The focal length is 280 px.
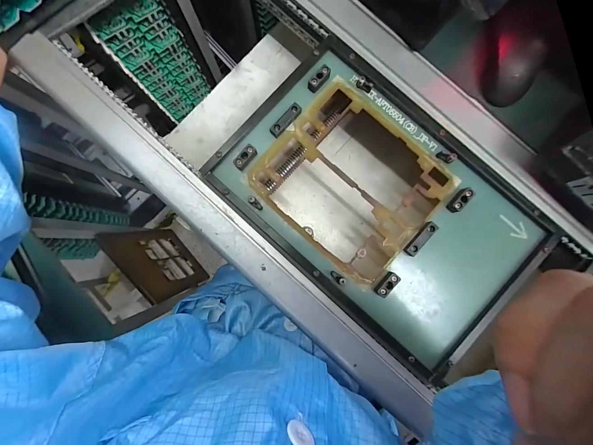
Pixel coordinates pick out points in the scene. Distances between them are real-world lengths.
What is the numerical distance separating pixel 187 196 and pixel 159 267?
609 millimetres

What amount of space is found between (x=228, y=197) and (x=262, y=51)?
292 millimetres

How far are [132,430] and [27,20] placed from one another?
0.522 m

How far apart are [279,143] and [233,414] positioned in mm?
276

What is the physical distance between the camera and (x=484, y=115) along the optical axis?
0.340 metres

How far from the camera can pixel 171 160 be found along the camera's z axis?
0.340 m

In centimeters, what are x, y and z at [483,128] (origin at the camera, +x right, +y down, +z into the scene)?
(22.4, -11.3, 33.9)

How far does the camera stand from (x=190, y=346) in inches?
11.74

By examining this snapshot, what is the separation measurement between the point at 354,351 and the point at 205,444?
0.192m

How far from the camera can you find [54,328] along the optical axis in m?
0.452

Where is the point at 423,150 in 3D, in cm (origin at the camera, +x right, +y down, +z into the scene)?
(15.6, -8.9, 34.8)

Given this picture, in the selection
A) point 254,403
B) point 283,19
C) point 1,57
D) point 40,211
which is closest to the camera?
point 254,403

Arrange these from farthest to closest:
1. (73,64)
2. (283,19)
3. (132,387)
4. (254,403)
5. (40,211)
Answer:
(40,211)
(283,19)
(73,64)
(132,387)
(254,403)

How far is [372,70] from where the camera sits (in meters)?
0.358

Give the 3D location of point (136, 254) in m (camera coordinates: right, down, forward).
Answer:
(-0.453, 0.090, 0.804)

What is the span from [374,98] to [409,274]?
8.65 inches

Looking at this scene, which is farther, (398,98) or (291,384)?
(398,98)

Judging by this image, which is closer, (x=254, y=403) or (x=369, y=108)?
(x=254, y=403)

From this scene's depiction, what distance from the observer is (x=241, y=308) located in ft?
1.296

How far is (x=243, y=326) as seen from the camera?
1.270ft

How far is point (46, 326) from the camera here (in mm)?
451

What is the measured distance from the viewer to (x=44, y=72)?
34.5cm
